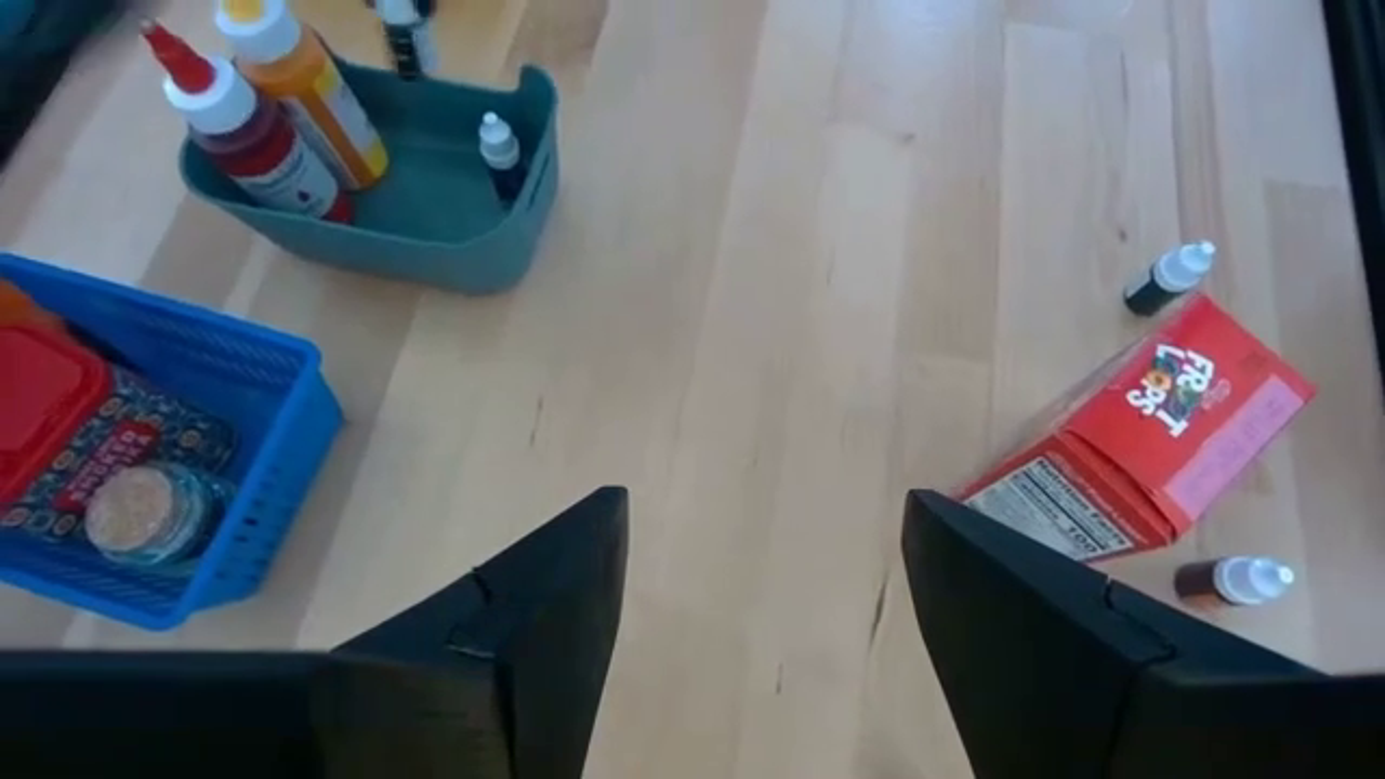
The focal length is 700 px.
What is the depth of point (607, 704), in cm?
28.3
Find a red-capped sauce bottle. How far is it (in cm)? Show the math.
Location: (243, 130)
Edge pixels: (212, 157), (269, 100)
Size in pixels = sqrt((269 - 212)^2 + (157 - 100)^2) = 81 px
Real size ≈ 3.2 cm
Depth = focal length * real size / size in pixels = 700 * 3.2 / 81 = 27.7 cm
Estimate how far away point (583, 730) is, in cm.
8.2
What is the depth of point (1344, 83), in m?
0.400
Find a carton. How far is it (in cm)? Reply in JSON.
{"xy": [1156, 431], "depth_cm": 19.6}
